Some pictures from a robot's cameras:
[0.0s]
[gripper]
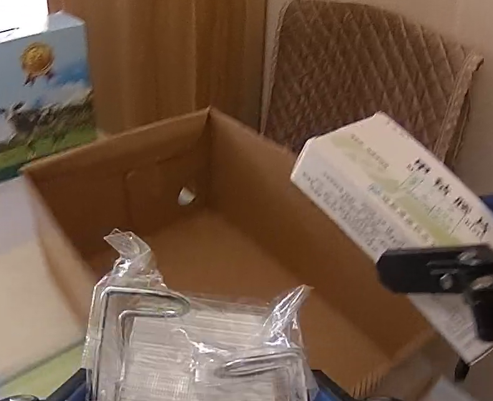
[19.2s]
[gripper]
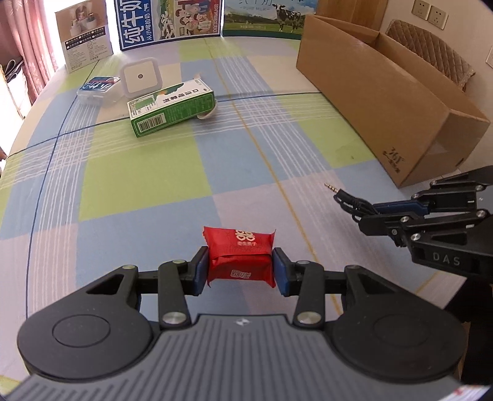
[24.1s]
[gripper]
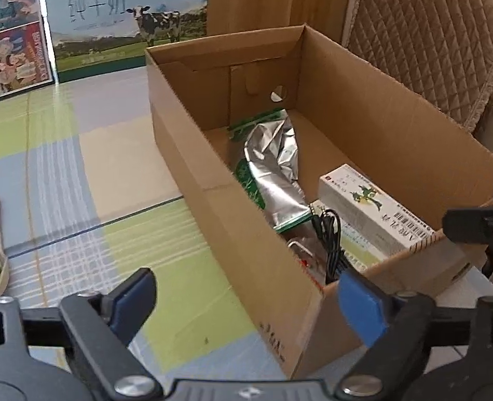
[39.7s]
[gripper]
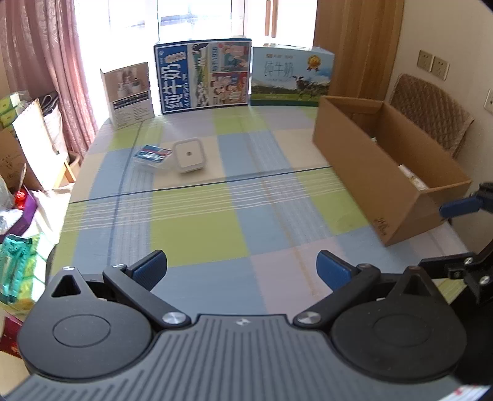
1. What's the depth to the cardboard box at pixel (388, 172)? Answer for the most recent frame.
The cardboard box at pixel (388, 172) has a depth from the camera of 30.8 cm.
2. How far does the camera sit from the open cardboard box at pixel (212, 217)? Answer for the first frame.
Along the camera's viewing axis, the open cardboard box at pixel (212, 217) is 54.1 cm out.
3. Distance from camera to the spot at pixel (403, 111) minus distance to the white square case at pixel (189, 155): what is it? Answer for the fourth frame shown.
Relative to the camera, the spot at pixel (403, 111) is deeper than the white square case at pixel (189, 155) by 34.4 cm.
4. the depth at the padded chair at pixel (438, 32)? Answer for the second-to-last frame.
The z-distance from the camera to the padded chair at pixel (438, 32) is 68.3 cm.
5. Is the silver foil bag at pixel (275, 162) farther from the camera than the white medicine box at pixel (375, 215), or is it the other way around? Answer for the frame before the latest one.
Of the silver foil bag at pixel (275, 162) and the white medicine box at pixel (375, 215), the one farther from the camera is the silver foil bag.
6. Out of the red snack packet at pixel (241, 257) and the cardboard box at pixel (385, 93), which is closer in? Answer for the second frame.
Of the red snack packet at pixel (241, 257) and the cardboard box at pixel (385, 93), nearest the camera position is the red snack packet.
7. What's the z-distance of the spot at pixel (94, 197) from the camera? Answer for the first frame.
The spot at pixel (94, 197) sits 44.4 cm from the camera.
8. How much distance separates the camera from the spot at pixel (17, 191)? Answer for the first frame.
Measured from the camera, the spot at pixel (17, 191) is 58.4 cm away.
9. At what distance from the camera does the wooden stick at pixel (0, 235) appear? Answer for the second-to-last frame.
From where the picture was taken, the wooden stick at pixel (0, 235) is about 35.4 cm away.
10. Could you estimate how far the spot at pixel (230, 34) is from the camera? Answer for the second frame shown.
Looking through the camera, the spot at pixel (230, 34) is about 52.5 cm away.
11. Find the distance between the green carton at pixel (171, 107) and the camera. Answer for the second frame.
The camera is separated from the green carton at pixel (171, 107) by 26.7 cm.
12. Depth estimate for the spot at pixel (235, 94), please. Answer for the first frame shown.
From where the picture was taken, the spot at pixel (235, 94) is about 104.3 cm away.
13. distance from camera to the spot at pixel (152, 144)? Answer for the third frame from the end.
From where the picture was taken, the spot at pixel (152, 144) is about 26.6 cm away.
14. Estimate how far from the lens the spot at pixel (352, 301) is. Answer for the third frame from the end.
The camera sees the spot at pixel (352, 301) at a depth of 7.1 cm.
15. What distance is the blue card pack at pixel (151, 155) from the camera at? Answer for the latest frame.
Looking through the camera, the blue card pack at pixel (151, 155) is about 45.2 cm away.
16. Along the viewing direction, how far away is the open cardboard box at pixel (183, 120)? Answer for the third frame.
The estimated depth of the open cardboard box at pixel (183, 120) from the camera is 30.7 cm.
